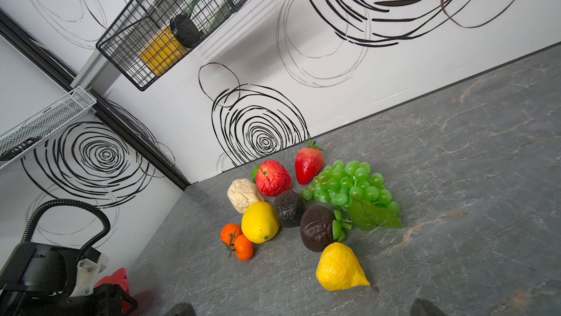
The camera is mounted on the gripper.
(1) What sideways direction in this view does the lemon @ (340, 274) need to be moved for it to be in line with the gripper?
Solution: left
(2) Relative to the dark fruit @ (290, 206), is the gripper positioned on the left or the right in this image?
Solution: right
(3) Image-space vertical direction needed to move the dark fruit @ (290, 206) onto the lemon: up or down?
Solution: down
